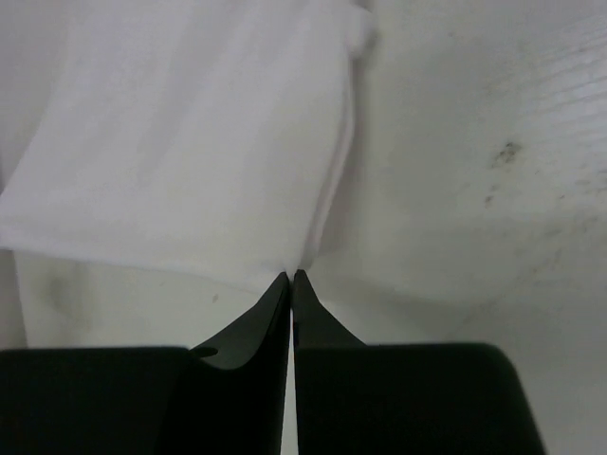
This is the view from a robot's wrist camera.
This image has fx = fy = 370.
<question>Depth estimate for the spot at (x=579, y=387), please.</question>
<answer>0.135 meters</answer>
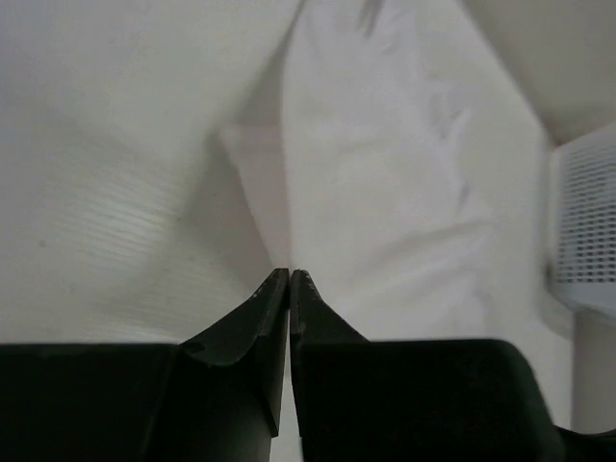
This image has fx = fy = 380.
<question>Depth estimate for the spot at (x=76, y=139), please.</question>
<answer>0.187 meters</answer>
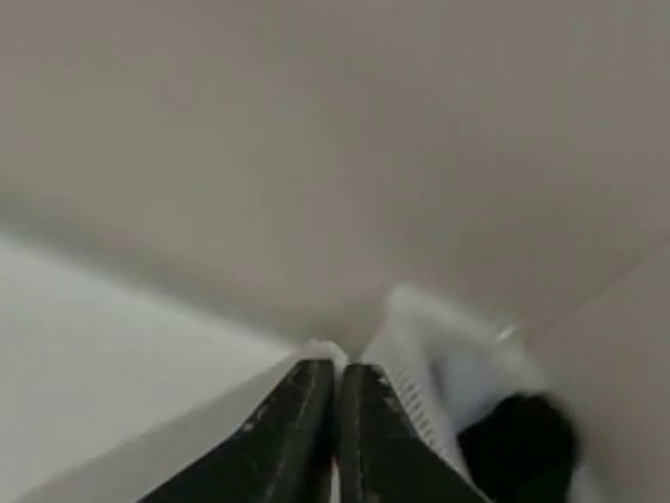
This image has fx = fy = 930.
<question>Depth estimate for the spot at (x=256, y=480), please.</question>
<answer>0.094 meters</answer>
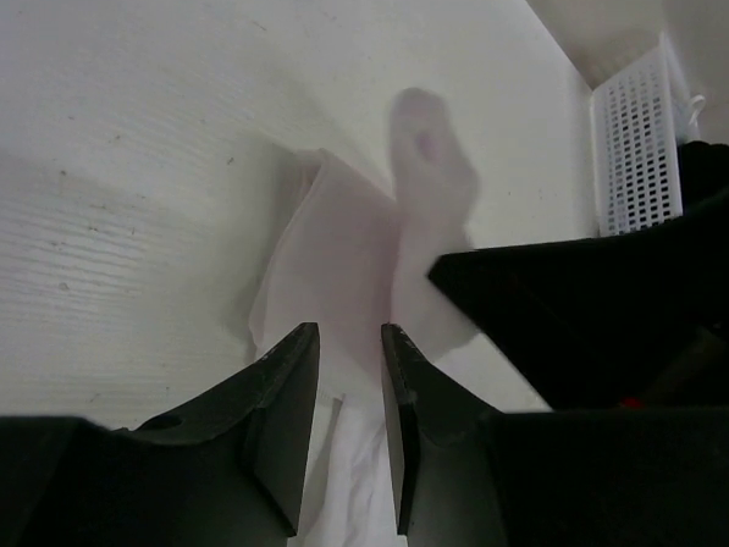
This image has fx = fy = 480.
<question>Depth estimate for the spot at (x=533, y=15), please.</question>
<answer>0.580 meters</answer>
